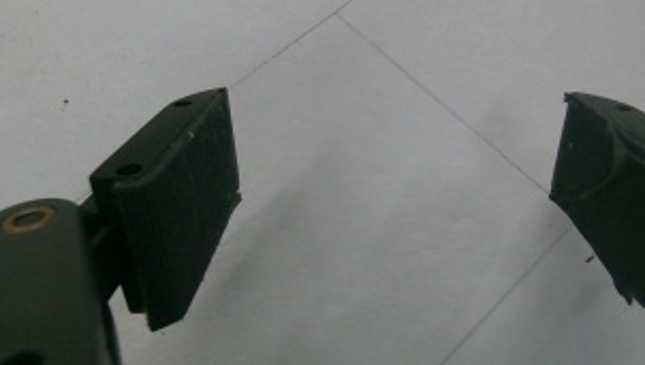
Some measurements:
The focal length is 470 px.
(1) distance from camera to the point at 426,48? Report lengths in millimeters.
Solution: 135 mm.
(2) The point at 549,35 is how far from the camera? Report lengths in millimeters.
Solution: 131 mm.
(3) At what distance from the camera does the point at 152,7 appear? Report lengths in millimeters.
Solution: 155 mm.
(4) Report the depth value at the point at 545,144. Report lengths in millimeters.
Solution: 119 mm.
